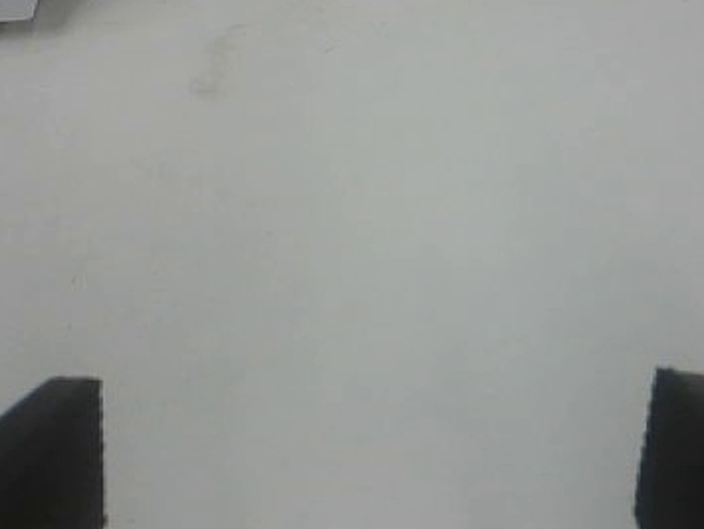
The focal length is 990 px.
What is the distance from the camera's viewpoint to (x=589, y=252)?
434mm

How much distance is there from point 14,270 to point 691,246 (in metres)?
0.295

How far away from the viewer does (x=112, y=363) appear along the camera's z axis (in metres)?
0.408

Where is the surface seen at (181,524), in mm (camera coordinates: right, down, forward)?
(-62, 94, 370)

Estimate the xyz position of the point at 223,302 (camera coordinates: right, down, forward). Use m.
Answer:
(-0.055, 0.016, 0.423)

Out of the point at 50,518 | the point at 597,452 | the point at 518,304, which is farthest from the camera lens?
the point at 518,304

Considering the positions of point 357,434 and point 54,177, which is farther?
point 54,177

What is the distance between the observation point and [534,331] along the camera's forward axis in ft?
1.350

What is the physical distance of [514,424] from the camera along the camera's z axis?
38.8cm

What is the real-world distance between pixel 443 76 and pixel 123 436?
0.237m

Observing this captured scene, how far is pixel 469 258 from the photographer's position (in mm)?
433

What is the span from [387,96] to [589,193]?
0.367 feet

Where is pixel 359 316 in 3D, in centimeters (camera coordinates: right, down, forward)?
(0.3, 2.1, 41.7)

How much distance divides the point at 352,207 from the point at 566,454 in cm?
14.5

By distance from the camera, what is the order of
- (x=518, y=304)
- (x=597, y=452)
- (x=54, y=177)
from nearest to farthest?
1. (x=597, y=452)
2. (x=518, y=304)
3. (x=54, y=177)

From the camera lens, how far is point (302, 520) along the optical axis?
36.9 cm

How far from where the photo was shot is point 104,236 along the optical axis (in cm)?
44.4

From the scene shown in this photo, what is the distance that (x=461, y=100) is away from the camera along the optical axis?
48.9cm

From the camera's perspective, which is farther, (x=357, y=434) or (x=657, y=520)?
(x=357, y=434)

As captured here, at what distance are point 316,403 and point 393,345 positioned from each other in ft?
0.132

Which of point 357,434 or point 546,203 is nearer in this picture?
point 357,434

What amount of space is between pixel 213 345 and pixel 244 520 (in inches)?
2.93

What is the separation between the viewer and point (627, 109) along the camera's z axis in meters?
0.484
